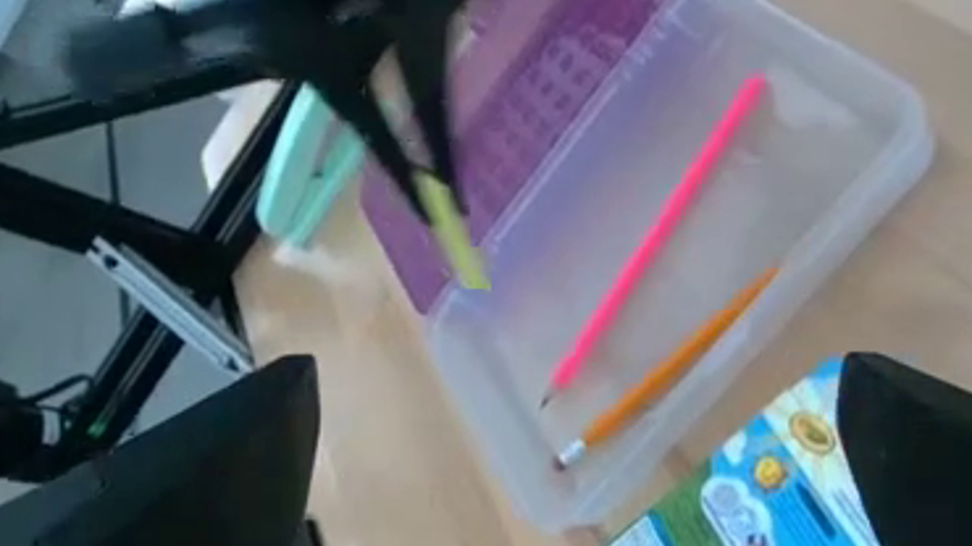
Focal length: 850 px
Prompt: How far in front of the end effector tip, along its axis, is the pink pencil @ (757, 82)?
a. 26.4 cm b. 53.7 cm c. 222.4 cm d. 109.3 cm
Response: a. 26.4 cm

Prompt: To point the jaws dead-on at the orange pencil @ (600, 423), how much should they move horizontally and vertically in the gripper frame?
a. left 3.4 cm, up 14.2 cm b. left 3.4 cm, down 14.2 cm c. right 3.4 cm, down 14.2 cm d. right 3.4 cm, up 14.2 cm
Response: c. right 3.4 cm, down 14.2 cm

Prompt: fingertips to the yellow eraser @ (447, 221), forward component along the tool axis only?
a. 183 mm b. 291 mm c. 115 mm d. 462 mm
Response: a. 183 mm

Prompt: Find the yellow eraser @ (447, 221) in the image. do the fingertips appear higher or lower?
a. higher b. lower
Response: b. lower

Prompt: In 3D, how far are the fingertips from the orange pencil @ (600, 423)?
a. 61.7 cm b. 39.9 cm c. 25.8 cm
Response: c. 25.8 cm

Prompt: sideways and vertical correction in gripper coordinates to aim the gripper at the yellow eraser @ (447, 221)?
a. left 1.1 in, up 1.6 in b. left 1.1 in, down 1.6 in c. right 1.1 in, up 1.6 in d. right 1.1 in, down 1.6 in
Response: b. left 1.1 in, down 1.6 in

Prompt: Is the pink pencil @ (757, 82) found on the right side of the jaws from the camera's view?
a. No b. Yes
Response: b. Yes

